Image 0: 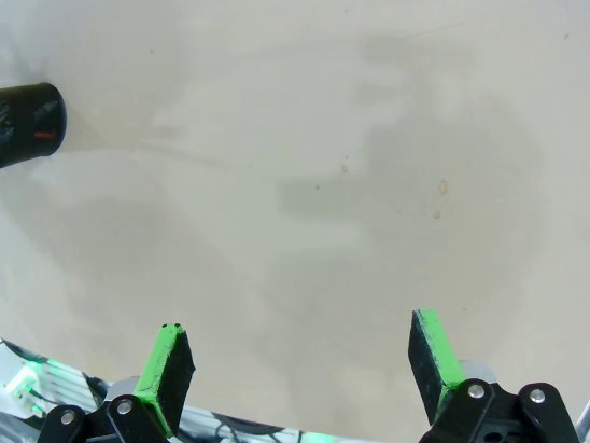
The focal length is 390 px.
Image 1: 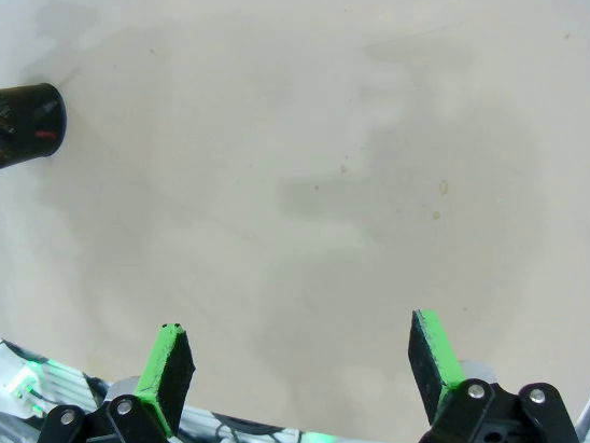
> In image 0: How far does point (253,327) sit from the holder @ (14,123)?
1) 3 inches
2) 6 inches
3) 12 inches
3
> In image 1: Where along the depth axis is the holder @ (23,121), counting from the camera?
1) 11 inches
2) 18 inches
1
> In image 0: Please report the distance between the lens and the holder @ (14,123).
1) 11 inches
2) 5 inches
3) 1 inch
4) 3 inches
1
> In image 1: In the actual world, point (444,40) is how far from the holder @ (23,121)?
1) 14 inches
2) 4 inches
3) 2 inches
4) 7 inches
1
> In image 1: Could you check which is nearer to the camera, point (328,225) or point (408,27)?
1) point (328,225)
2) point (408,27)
2
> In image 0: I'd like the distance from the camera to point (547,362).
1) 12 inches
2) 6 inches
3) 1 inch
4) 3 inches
1
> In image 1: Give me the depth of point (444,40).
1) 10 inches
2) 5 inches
1
